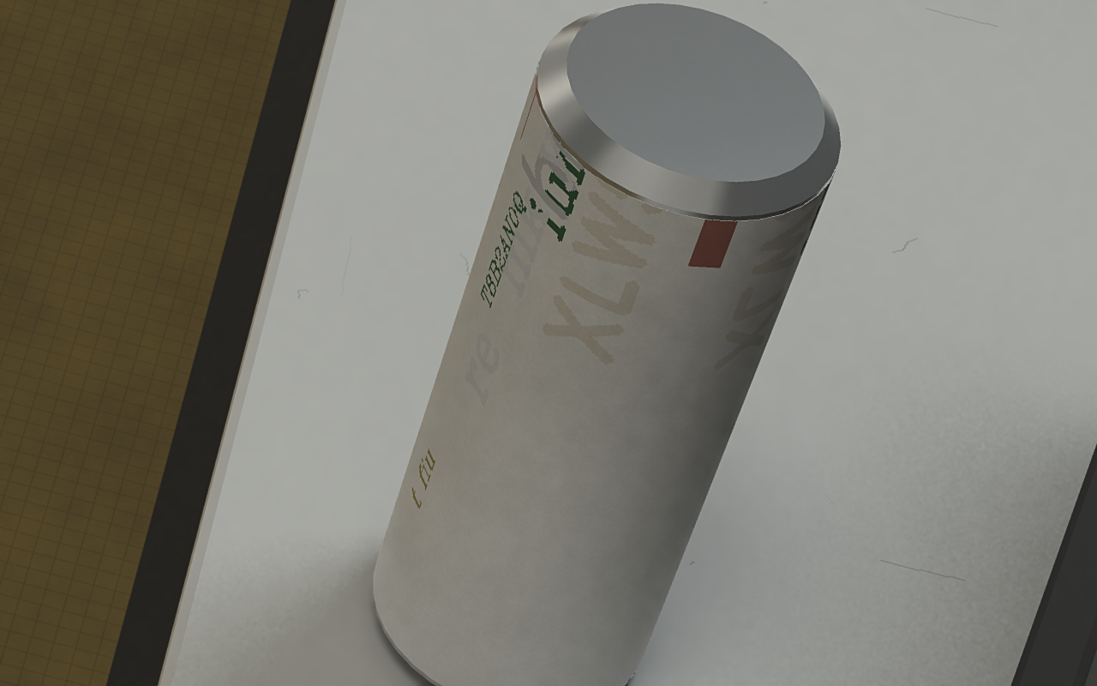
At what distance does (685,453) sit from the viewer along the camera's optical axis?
0.73m

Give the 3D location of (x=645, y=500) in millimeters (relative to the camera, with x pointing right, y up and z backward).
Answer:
(17, -28, -735)

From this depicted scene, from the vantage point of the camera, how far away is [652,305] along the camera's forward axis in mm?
701

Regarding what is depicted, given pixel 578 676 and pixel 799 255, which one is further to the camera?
pixel 578 676

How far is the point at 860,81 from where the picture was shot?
37.03 inches

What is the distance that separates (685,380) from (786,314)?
16.5 centimetres

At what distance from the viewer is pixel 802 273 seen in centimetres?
88.7

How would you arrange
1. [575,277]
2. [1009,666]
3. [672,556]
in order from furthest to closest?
[1009,666] > [672,556] > [575,277]

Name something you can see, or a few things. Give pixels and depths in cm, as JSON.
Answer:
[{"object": "can", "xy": [602, 347], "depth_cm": 70.8}]

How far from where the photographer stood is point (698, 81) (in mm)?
705

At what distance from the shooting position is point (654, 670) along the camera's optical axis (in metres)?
0.79

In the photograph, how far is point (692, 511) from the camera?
0.75 meters

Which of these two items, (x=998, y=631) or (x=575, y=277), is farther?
(x=998, y=631)

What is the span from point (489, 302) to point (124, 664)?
714 mm

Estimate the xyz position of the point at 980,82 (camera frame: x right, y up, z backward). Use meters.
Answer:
(0.098, 0.059, -0.951)

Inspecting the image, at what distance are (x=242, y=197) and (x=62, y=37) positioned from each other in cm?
94.8

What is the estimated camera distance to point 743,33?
28.27 inches

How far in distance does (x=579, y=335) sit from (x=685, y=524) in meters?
0.06
